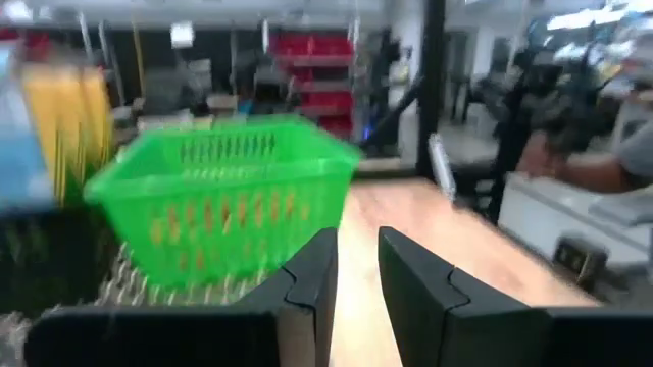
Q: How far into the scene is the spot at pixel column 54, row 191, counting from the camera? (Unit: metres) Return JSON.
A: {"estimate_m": 0.140}
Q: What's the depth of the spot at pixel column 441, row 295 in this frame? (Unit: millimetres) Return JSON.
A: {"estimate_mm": 63}
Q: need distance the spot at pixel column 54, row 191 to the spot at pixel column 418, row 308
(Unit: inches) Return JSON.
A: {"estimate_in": 6.1}
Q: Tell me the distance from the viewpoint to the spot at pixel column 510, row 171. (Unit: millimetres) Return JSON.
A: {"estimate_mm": 833}
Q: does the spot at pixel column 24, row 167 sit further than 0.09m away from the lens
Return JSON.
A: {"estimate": true}
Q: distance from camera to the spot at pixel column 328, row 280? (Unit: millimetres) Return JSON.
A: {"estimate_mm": 75}
